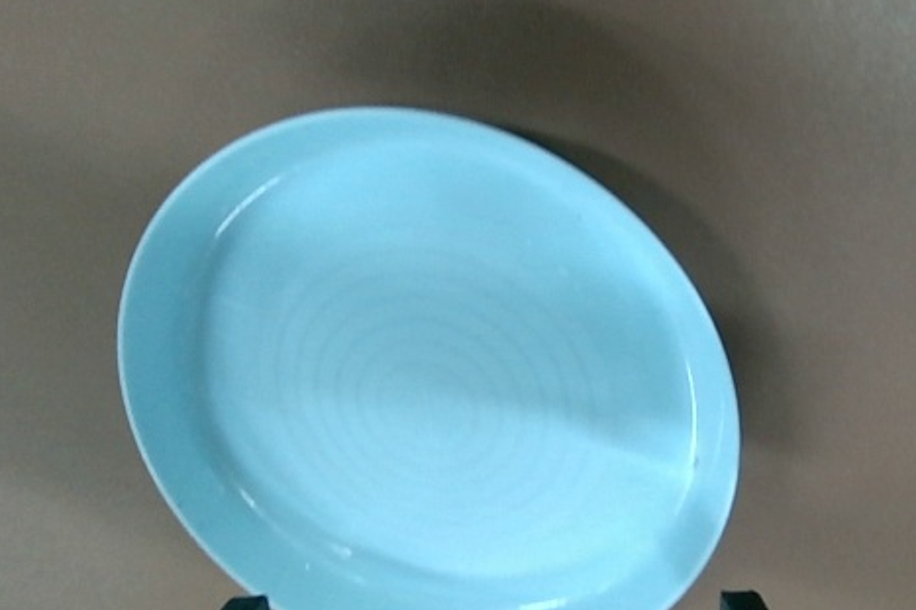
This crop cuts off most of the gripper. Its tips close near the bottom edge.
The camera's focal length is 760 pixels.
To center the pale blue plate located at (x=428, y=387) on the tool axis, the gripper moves 2.4 cm left and 3.5 cm up.
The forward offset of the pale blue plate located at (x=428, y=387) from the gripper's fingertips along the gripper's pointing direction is 7.1 cm.
